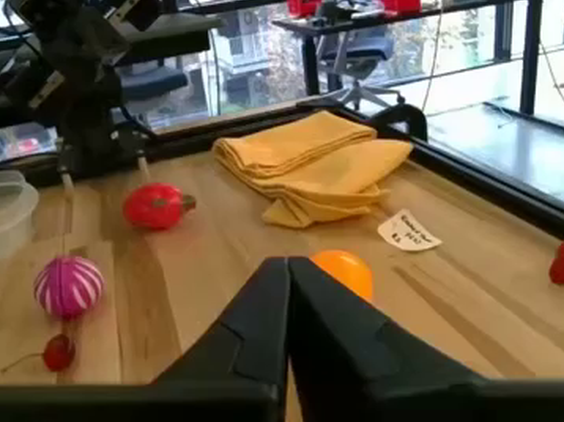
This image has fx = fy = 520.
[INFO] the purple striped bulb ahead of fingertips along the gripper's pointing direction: 266 millimeters
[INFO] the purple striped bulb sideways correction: left 150 millimeters
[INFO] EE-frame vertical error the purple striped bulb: down 158 millimeters
